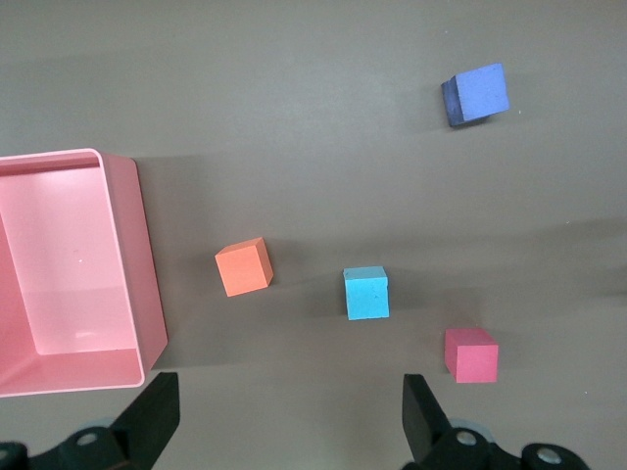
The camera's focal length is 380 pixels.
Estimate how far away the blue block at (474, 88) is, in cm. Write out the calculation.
Actual span ≈ 5.9 cm
Opposite edges: (469, 70), (482, 116)
Span in pixels = √((482 − 469)² + (116 − 70)²) = 48 px
Distance = focal length × actual span ÷ span in pixels = 380 × 5.9 ÷ 48 = 46.7 cm
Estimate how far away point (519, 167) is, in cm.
54.5
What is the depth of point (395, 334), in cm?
60.1
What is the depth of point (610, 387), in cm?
60.9
